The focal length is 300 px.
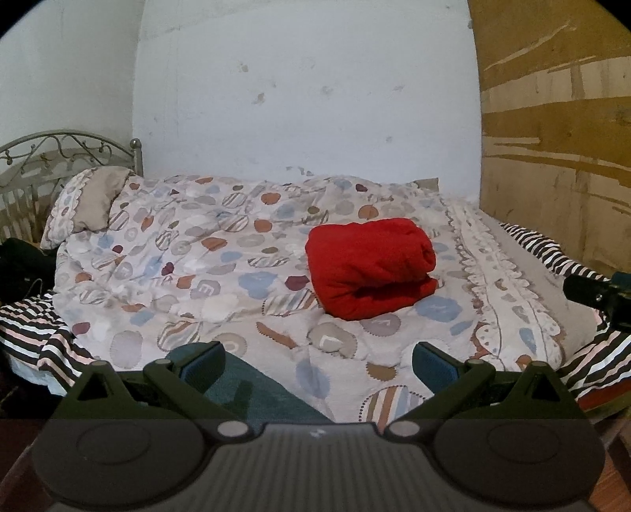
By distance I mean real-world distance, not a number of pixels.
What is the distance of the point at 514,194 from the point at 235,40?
6.011 ft

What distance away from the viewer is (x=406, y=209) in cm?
82.3

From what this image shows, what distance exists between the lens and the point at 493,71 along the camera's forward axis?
1111mm

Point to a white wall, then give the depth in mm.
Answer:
[308, 91], 1455 mm

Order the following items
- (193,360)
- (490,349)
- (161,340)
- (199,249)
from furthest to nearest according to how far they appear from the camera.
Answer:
1. (199,249)
2. (161,340)
3. (490,349)
4. (193,360)

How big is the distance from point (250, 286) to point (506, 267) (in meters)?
0.504

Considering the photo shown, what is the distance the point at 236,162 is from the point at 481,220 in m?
1.416

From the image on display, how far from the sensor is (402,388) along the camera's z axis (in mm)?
285

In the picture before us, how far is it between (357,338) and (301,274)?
184mm

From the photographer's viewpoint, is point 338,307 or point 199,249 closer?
point 338,307

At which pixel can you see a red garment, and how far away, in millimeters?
(369, 266), 376 millimeters

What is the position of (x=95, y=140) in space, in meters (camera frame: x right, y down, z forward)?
(-1.307, -0.777, 1.201)

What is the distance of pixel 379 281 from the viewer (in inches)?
15.03

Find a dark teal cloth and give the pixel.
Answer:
(252, 388)

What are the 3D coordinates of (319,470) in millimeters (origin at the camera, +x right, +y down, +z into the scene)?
(0, 38, 47)

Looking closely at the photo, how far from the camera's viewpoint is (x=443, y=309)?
39.0 centimetres

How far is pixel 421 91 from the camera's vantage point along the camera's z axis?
4.577ft

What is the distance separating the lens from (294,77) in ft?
4.679

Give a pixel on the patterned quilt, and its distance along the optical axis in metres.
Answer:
[205,252], 0.616 metres

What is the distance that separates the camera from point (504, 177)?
125.3 centimetres

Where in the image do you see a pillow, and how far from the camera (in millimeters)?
[89,205], 719 millimeters

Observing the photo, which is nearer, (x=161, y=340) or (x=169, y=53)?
(x=161, y=340)

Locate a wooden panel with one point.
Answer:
[560, 130]
